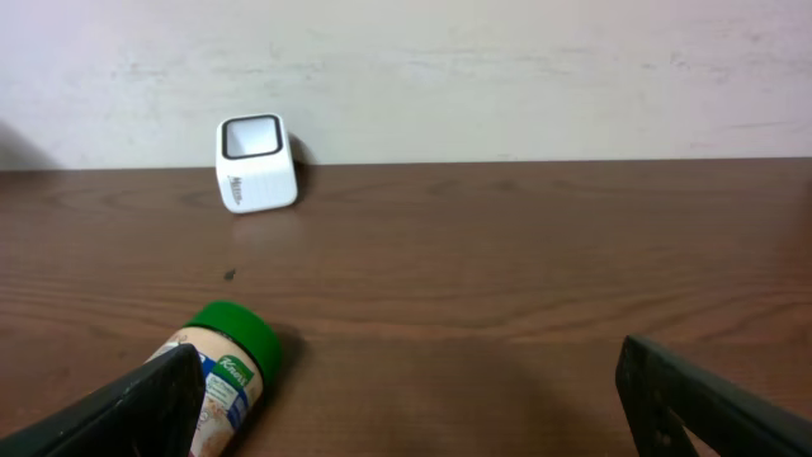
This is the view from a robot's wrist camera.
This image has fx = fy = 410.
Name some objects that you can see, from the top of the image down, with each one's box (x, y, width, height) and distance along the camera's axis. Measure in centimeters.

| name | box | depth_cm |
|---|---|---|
| small white plastic container | [216, 114, 82, 99] | 47.7 |
| bottle with green cap | [150, 301, 132, 156] | 24.0 |

